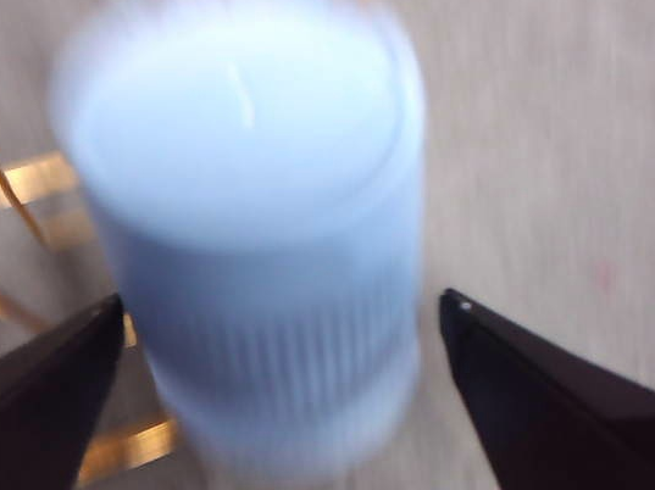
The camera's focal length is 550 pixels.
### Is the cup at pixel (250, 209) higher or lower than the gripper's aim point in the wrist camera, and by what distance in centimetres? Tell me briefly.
Around 3.9 cm up, I think.

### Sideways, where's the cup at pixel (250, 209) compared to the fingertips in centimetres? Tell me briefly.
My estimate is 0.5 cm to the left.

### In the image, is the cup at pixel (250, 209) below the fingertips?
No.

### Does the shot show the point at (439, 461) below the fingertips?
Yes.

